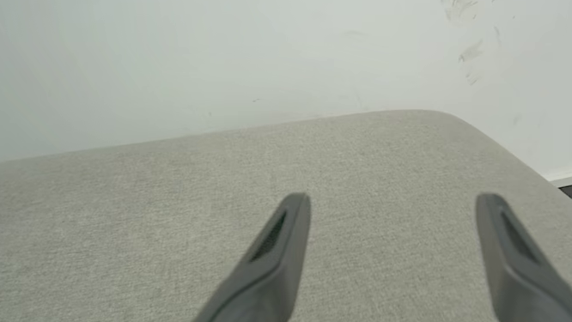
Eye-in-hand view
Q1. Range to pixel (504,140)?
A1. roughly 75.0 centimeters

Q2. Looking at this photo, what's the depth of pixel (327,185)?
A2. roughly 36.8 centimeters

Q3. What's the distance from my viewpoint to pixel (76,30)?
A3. roughly 61.9 centimeters

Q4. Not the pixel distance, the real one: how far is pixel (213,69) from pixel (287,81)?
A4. roughly 10.5 centimeters

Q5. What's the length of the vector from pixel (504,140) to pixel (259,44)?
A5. roughly 48.1 centimeters

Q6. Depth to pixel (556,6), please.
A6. roughly 65.8 centimeters

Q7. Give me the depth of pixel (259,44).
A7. roughly 64.1 centimeters

